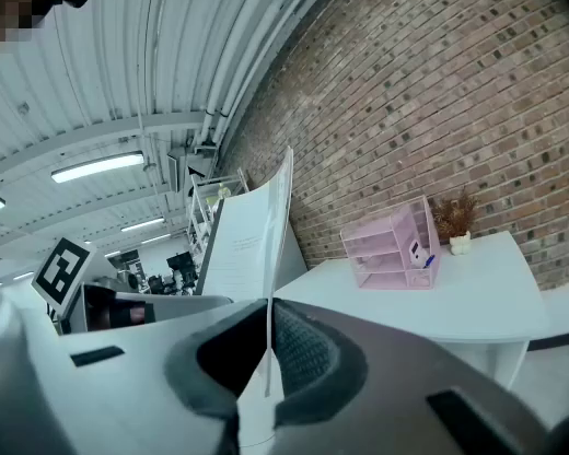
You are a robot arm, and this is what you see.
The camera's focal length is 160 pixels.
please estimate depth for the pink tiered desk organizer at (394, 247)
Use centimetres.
Approx. 54.7 cm
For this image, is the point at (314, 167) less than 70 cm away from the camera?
No
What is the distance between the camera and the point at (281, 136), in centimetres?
Approx. 129.4 cm
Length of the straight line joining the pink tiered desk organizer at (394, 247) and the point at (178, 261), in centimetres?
Approx. 463.1 cm
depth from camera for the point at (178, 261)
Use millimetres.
Approx. 3819 mm
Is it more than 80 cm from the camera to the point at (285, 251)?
Yes
